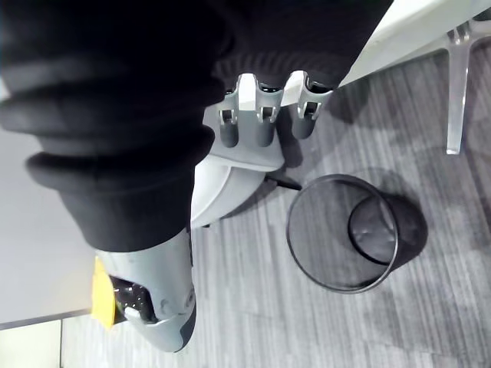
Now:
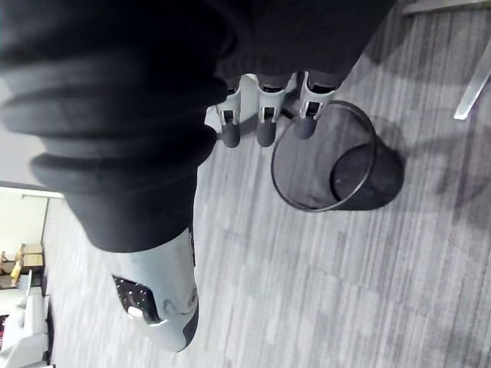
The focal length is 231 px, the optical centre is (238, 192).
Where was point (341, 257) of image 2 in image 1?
[396, 322]
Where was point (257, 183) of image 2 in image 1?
[275, 256]
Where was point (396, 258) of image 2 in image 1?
[457, 311]
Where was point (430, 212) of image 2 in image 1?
[469, 251]
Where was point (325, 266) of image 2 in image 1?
[383, 337]
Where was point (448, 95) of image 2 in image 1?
[431, 135]
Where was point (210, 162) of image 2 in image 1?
[220, 243]
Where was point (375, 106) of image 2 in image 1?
[365, 159]
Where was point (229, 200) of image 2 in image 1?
[250, 280]
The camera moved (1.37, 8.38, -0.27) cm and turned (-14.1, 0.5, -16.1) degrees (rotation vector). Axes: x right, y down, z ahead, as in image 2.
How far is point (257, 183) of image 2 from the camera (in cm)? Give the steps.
Same point in image 1: (275, 256)
Lens distortion: small
With the camera's turn undone = (275, 256) rotated by (14.1, -0.5, 16.1) degrees = (261, 205)
Shift in y = 205 - 183 = 22 px
Pixels from centre = 205 - 192 = 13 px
Depth = (focal length * move down - pixels from centre * move ahead) / shift = (231 * 8.38 - 13 * (-0.27)) / 22 = (1935.78 - (-3.51)) / 22 = 1939.29 / 22 = 88.1 cm
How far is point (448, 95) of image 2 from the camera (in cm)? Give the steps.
Same point in image 1: (431, 135)
Lens distortion: small
With the camera's turn undone = (431, 135) rotated by (14.1, -0.5, 16.1) degrees = (457, 133)
Shift in y = 133 - 95 = 38 px
Pixels from centre = 133 - 192 = -59 px
Depth = (focal length * move down - pixels from centre * move ahead) / shift = (231 * 8.38 - (-59) * (-0.27)) / 38 = (1935.78 - 15.93) / 38 = 1919.85 / 38 = 50.5 cm
